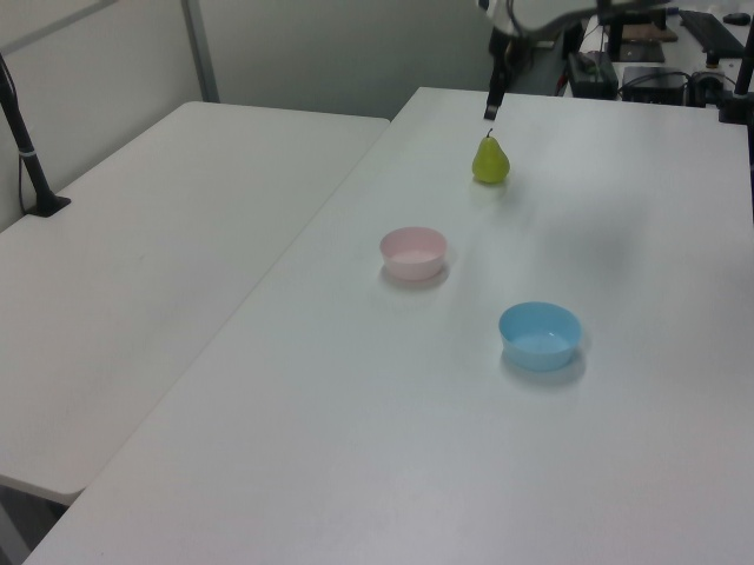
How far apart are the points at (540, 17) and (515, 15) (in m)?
0.047
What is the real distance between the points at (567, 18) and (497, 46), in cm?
21.8
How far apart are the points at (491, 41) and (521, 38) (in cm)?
5.2
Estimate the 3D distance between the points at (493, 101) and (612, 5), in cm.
31.8
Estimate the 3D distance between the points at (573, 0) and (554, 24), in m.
0.045
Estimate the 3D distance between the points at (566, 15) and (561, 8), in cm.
1.2
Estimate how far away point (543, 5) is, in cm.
106.5
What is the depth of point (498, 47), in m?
1.266
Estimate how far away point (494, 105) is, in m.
1.302
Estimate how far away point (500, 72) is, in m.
1.292
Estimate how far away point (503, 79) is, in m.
1.269
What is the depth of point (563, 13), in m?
1.059
